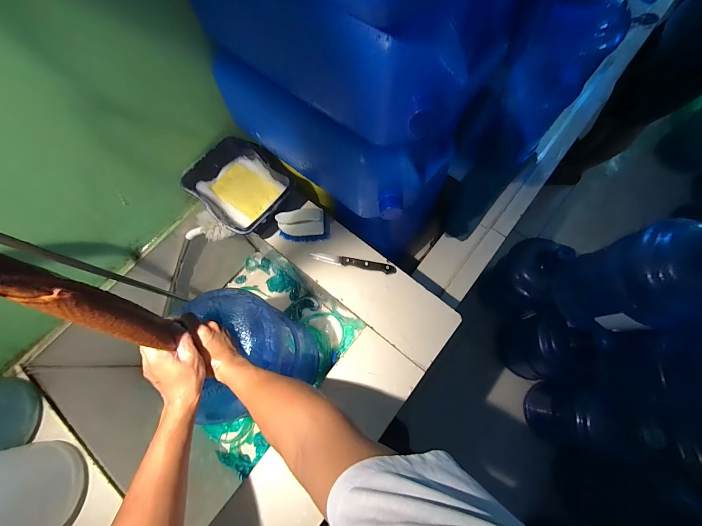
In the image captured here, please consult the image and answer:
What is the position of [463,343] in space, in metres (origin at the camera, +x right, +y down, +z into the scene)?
(0.538, 0.387, 1.415)

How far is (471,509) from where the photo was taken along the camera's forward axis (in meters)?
0.207

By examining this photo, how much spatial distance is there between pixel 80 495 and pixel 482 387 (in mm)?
1359

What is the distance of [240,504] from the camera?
505mm

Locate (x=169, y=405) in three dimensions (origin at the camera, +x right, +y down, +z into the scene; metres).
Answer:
(-0.259, 0.203, 0.422)

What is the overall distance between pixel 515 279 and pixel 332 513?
113.6cm

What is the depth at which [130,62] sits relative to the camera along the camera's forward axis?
51.4 centimetres

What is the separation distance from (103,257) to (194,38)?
1.566ft

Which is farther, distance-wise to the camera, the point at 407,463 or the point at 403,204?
the point at 403,204

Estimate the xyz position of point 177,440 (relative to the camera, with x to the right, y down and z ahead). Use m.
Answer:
(-0.229, 0.234, 0.390)

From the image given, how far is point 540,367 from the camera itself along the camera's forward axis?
1085 mm

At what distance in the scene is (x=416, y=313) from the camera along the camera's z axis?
1.942 feet

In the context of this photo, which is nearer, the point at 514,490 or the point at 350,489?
the point at 350,489

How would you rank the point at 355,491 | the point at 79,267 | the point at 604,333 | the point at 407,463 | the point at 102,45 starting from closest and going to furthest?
the point at 355,491 < the point at 407,463 < the point at 102,45 < the point at 79,267 < the point at 604,333

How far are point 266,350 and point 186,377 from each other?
152 mm

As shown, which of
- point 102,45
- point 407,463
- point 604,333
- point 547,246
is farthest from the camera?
point 547,246

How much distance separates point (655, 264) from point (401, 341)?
0.646m

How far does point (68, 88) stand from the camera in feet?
1.452

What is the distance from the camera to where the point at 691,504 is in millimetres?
886

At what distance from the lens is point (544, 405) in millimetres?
1168

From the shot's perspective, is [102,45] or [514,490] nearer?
[102,45]

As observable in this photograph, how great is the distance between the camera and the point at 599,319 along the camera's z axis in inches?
34.36

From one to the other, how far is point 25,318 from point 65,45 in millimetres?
521
